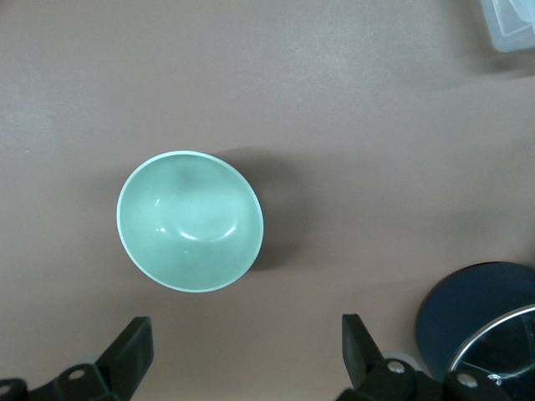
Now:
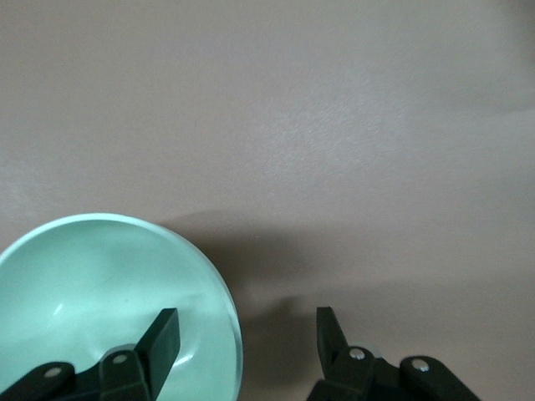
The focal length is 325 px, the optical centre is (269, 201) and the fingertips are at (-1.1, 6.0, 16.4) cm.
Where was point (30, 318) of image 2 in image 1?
[141, 209]
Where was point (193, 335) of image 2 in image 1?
[232, 221]
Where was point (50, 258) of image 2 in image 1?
[152, 175]
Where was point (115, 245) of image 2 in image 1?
[186, 168]
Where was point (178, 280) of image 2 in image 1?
[223, 189]
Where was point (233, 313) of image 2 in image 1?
[259, 209]
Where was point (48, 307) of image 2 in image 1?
[150, 203]
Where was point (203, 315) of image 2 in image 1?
[239, 210]
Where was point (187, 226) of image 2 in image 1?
[229, 155]
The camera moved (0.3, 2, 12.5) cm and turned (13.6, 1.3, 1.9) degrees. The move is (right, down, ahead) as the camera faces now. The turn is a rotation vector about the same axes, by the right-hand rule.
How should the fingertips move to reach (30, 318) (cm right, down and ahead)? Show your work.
Match in image 1: (141, 209)
Lens distortion: small
Without the rotation = (141, 209) rotated by (-13.6, -1.3, -1.9) degrees = (129, 293)
Parallax in x = 129 - 30 = 99 px
Pixels from centre = 129 - 269 = -140 px
Depth = (focal length * move right - pixels from centre * move ahead) / parallax = (325 * 0.3 - (-140) * 12.5) / 99 = (97.5 - (-1750)) / 99 = 1847.5 / 99 = 18.7 cm
Right of the camera: about -13.9 cm
Down from the camera: about 6.8 cm
From the fingertips = (right, down, depth) - fingertips = (-13.9, 6.8, 18.7) - (-1.1, 6.0, 16.4) = (-12.8, 0.8, 2.3) cm
Between the fingers? no
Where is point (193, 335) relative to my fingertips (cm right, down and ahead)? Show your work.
Match in image 1: (232, 221)
Lens distortion: small
Without the rotation = (232, 221) rotated by (-13.6, -1.3, -1.9) degrees = (225, 303)
Parallax in x = 225 - 193 = 32 px
Pixels from centre = 225 - 269 = -44 px
Depth = (focal length * move right - pixels from centre * move ahead) / parallax = (325 * 0.3 - (-44) * 12.5) / 32 = (97.5 - (-550)) / 32 = 647.5 / 32 = 20.2 cm
Right of the camera = (x - centre x) * depth / focal length = (193 - 269) * 20.2 / 325 = -4.7 cm
Down from the camera = (y - centre y) * depth / focal length = (335 - 201) * 20.2 / 325 = 8.3 cm
From the fingertips = (right, down, depth) - fingertips = (-4.7, 8.3, 20.2) - (-1.1, 6.0, 16.4) = (-3.6, 2.3, 3.8) cm
Between the fingers? no
